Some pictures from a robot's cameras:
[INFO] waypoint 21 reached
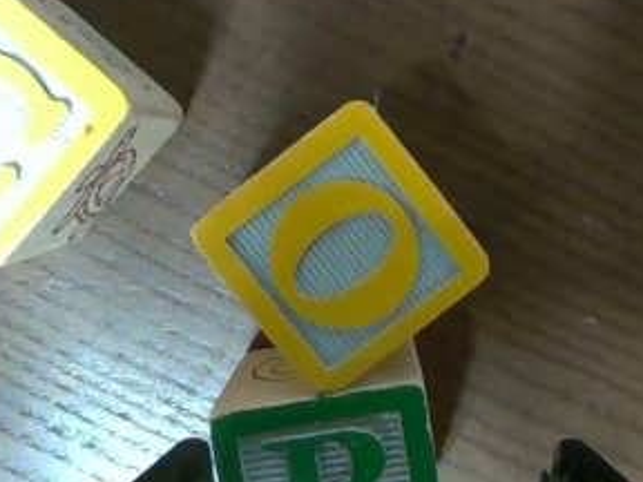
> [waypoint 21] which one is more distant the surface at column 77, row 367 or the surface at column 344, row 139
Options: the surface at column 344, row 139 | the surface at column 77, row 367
the surface at column 77, row 367
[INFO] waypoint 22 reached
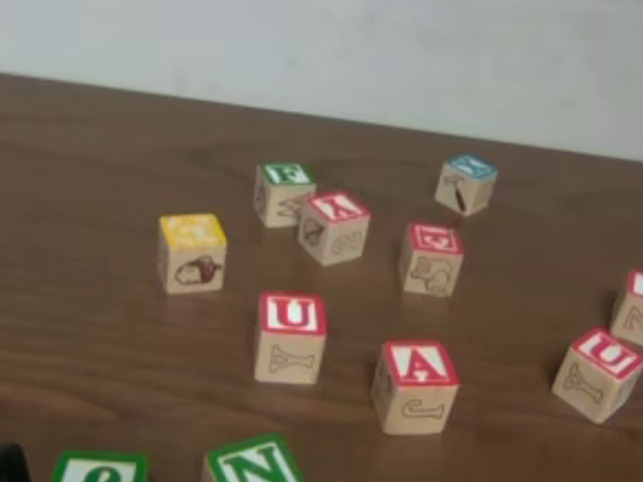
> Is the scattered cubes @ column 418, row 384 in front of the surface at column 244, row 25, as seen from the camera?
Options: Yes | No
Yes
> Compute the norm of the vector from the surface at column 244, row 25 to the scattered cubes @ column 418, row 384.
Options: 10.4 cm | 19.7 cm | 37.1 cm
37.1 cm
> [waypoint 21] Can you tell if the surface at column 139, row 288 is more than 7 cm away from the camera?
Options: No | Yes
Yes
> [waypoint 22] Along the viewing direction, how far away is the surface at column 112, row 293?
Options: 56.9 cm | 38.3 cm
38.3 cm
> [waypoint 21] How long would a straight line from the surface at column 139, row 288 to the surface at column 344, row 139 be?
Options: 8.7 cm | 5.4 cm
5.4 cm
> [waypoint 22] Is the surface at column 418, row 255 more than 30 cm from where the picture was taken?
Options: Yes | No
Yes
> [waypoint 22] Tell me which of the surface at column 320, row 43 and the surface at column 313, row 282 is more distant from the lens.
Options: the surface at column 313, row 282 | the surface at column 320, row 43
the surface at column 320, row 43
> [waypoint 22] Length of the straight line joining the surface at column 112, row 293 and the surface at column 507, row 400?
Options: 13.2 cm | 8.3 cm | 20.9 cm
20.9 cm
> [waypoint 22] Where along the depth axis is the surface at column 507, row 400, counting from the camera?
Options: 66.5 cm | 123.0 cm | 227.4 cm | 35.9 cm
35.9 cm
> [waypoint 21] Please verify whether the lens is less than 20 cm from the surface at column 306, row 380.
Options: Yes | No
Yes
